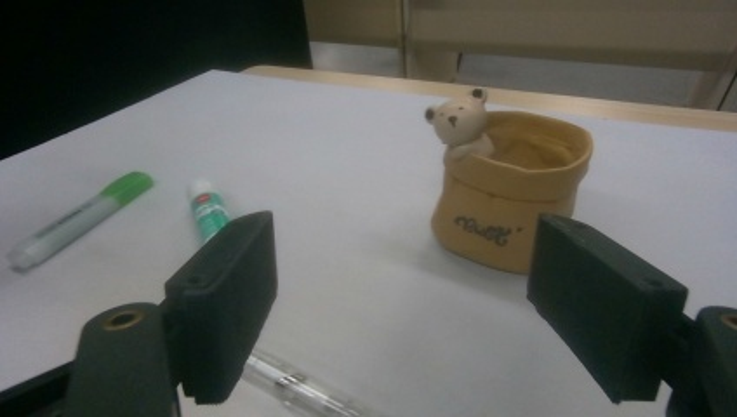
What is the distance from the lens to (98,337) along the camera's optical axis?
0.190ft

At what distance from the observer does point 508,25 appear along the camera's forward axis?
5.215 feet

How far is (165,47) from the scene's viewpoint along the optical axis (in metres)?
0.88

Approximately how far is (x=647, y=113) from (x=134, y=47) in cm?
94.7

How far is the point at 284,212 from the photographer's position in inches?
12.16

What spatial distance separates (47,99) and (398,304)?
81.6 cm

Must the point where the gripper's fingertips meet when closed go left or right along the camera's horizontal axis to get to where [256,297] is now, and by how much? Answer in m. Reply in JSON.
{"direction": "left", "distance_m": 0.034}

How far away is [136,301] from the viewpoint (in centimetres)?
24.9

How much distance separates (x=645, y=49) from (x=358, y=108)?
148.3 centimetres

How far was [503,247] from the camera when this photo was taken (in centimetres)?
22.3

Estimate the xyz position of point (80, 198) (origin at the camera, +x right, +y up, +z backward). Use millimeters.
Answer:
(-277, 9, -361)

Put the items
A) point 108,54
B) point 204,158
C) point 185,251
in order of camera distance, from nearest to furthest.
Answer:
point 185,251
point 204,158
point 108,54

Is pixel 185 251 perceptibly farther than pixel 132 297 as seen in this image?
Yes

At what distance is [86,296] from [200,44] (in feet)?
2.92

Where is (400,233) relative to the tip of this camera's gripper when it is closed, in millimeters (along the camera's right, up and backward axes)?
(15, -12, -163)

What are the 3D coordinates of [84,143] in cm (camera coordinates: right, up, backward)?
(-35.0, 8.1, -46.3)

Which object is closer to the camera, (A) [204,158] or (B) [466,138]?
(B) [466,138]

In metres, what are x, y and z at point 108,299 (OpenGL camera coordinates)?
(-0.175, -0.062, -0.253)

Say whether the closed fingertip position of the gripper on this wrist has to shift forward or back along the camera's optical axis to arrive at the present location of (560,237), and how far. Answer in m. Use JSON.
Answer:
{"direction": "back", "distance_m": 0.026}

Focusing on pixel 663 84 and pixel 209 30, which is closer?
pixel 209 30

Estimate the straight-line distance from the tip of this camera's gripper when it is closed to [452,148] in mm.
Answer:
108

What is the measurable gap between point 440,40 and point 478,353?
1800mm

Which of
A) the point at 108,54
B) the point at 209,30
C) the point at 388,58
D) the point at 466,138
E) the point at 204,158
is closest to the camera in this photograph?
the point at 466,138

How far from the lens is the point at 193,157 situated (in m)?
0.41

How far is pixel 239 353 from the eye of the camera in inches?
2.96

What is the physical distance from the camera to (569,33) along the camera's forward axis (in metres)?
1.50

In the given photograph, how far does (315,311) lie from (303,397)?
5.1 centimetres
